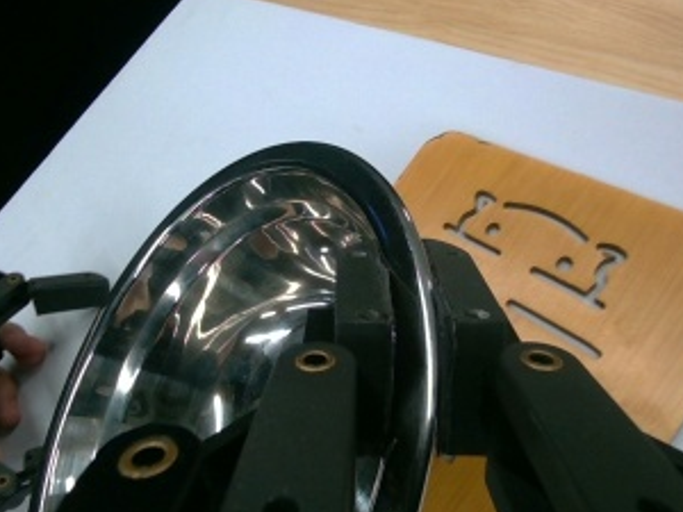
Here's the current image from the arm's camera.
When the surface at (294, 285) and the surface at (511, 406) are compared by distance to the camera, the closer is the surface at (511, 406).
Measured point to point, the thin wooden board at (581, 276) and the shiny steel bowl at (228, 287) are 125 millimeters apart.
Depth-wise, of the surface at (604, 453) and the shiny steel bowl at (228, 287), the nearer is the surface at (604, 453).
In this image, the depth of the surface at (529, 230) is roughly 188 millimeters.
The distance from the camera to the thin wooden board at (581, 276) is 171 millimeters.
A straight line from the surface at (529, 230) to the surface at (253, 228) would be 104 millimeters long.
